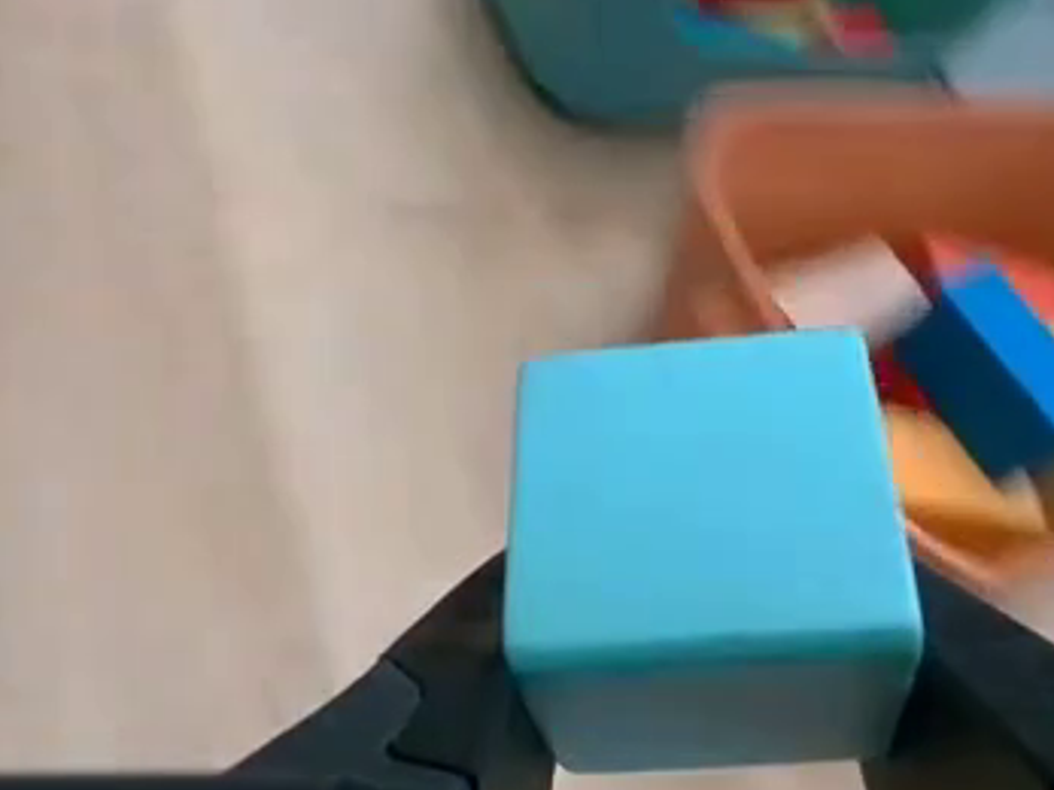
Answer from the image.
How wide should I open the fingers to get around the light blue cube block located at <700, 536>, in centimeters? 3.2 cm.
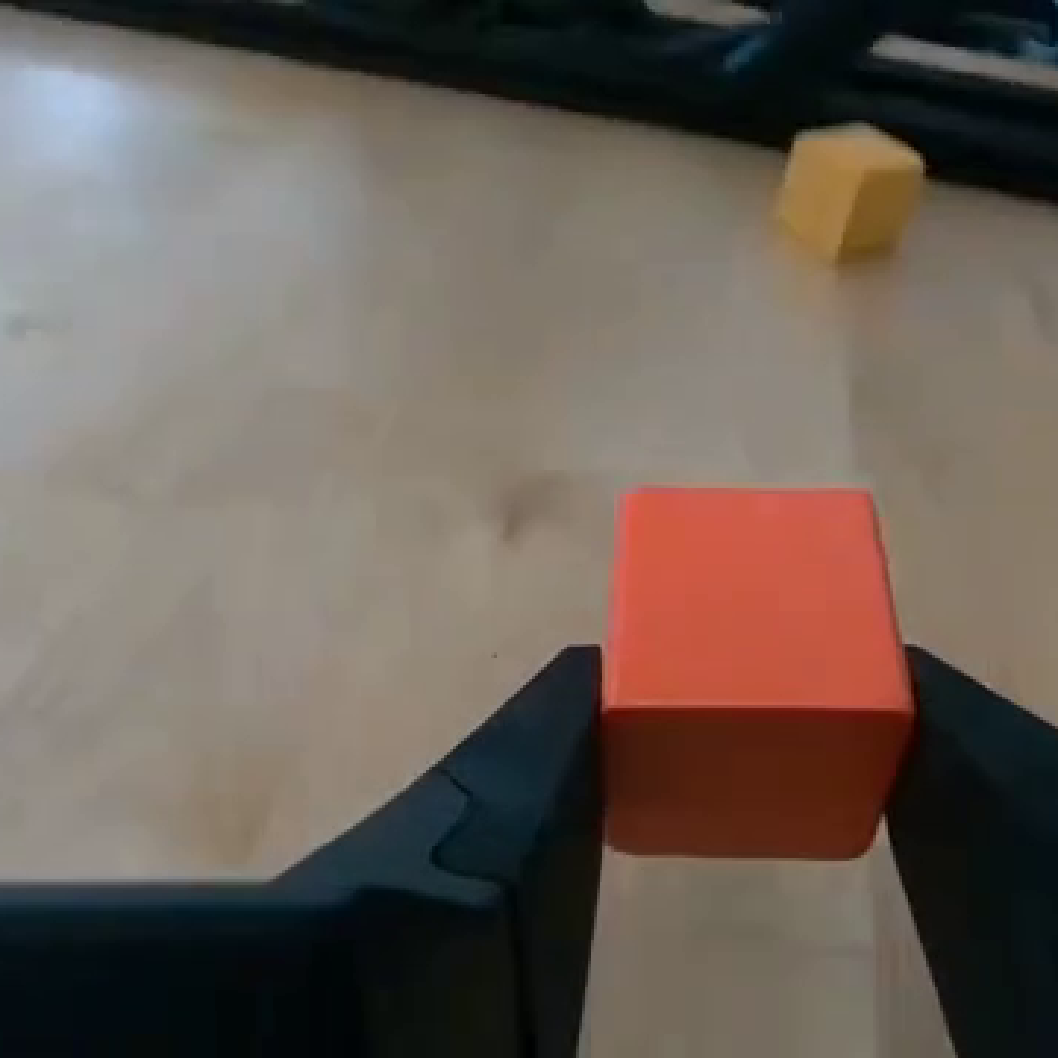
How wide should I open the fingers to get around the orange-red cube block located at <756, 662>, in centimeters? 2.9 cm.
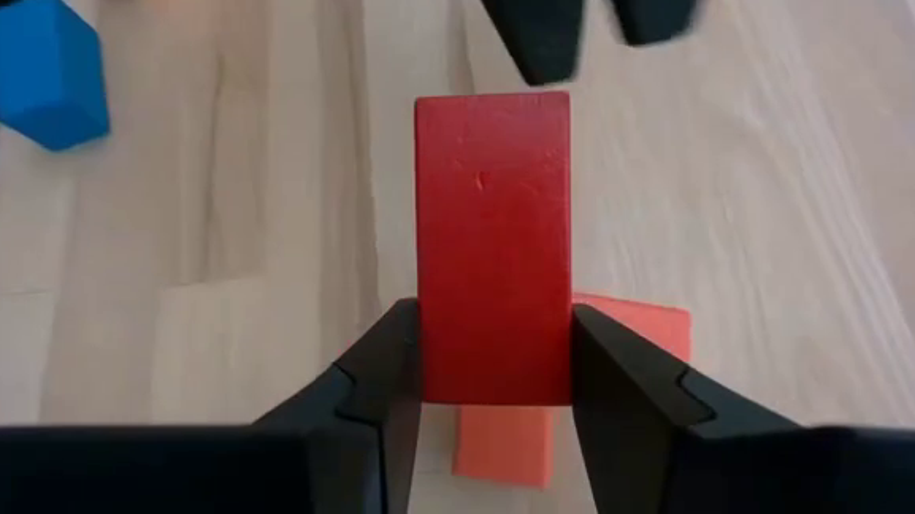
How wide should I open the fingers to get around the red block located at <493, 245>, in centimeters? 2.9 cm.
